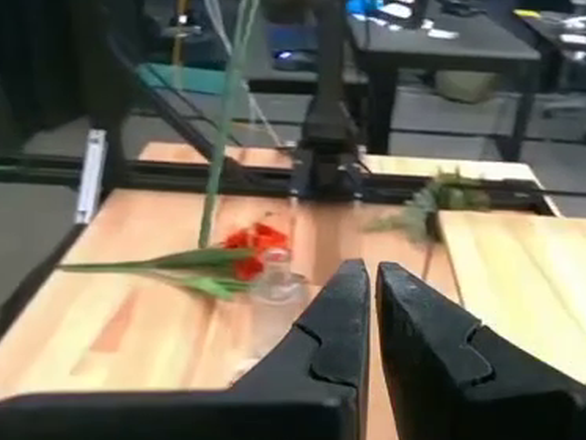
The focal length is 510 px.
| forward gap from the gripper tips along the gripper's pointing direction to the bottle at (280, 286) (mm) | 366 |
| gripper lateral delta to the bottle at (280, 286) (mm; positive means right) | -64 |
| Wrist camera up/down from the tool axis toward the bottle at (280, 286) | down |
